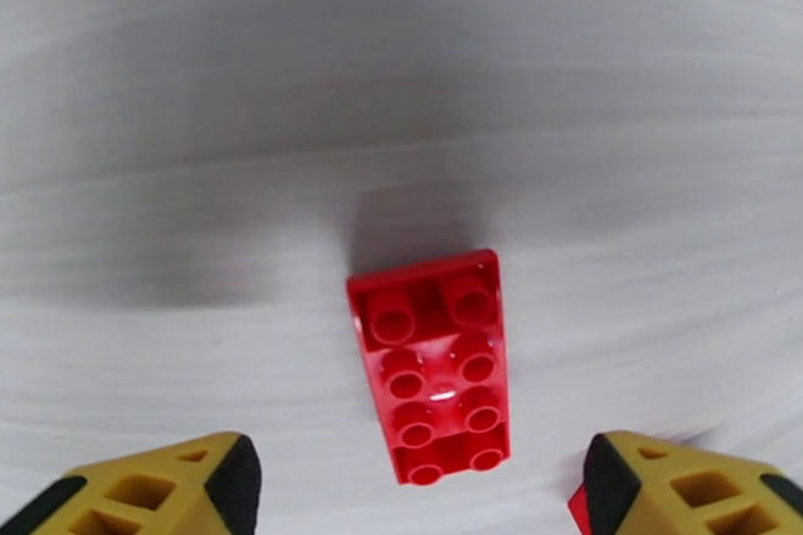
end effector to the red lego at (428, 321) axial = 24 millimeters
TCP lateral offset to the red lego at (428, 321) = right: 2 millimeters
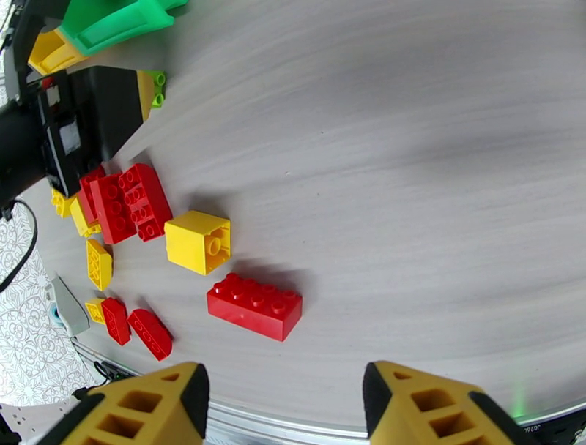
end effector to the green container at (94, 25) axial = 163 millimeters
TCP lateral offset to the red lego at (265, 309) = left: 18 millimeters
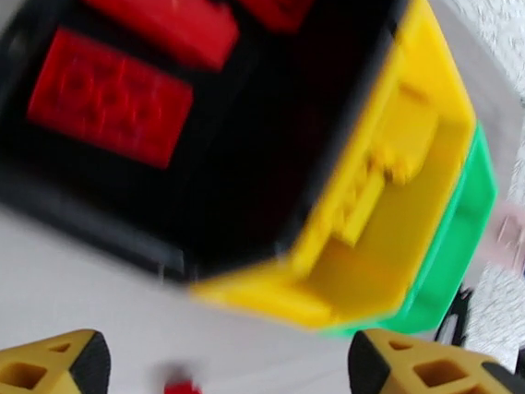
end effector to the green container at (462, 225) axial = 183 millimeters
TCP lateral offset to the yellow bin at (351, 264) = right: 87 millimeters
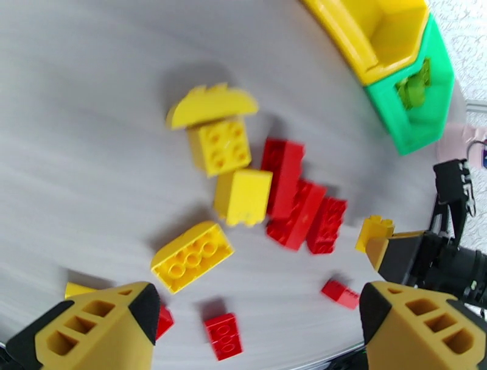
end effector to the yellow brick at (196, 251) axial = 88 millimeters
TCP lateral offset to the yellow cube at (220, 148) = left: 22 millimeters
